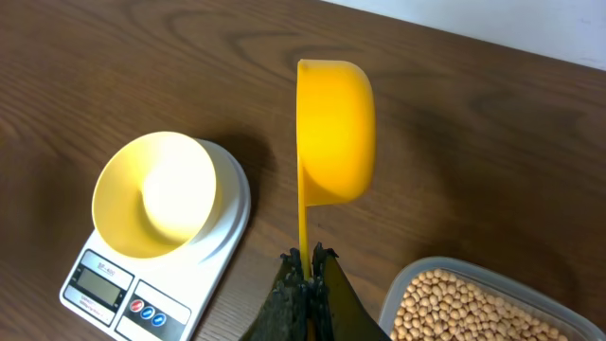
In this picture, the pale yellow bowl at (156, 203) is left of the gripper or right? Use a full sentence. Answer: The lateral correction needed for the pale yellow bowl at (156, 203) is to the left.
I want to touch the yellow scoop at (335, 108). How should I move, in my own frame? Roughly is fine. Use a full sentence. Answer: To bring the fingertips to the yellow scoop at (335, 108), the gripper must move 12 mm right, 46 mm up and 34 mm forward.
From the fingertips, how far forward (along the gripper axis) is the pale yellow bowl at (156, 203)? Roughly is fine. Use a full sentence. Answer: The forward offset of the pale yellow bowl at (156, 203) from the gripper's fingertips along the gripper's axis is 201 mm.
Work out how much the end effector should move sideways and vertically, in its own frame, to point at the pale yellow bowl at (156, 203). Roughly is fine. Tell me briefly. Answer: Shift 150 mm left and 93 mm down.
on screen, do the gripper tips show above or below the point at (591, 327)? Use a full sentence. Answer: The gripper tips appear above the point at (591, 327) in the camera image.
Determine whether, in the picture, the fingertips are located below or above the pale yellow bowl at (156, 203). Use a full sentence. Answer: The fingertips appear below the pale yellow bowl at (156, 203) in the picture.
